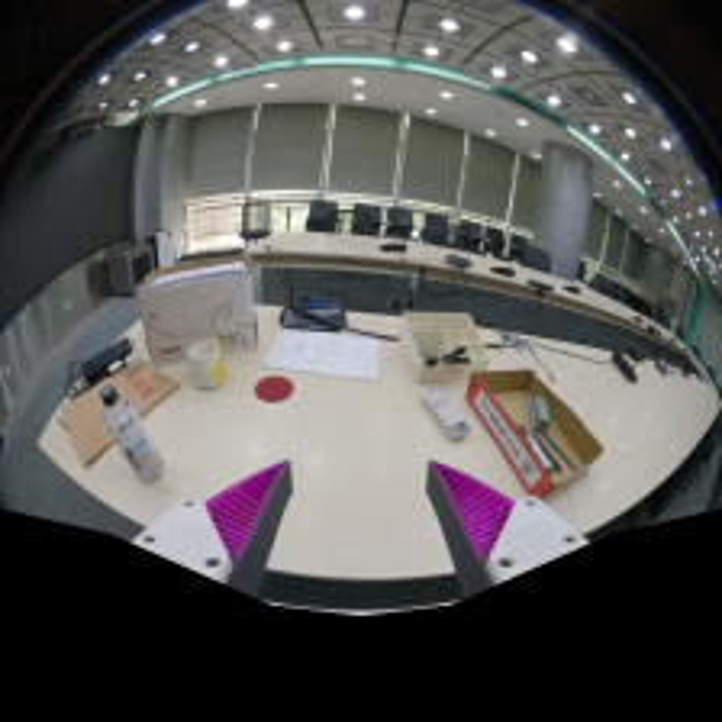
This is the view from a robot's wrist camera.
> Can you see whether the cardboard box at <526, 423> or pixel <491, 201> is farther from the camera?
Pixel <491, 201> is the farther one.
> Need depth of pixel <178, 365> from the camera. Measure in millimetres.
Somewhere near 641 mm.
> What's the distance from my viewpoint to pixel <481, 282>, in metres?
The depth is 1.896 m.
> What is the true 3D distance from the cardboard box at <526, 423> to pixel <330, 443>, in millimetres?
Looks like 471 mm.
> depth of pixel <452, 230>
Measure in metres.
It's roughly 5.018 m from the lens.
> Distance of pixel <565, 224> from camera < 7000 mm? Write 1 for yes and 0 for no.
1
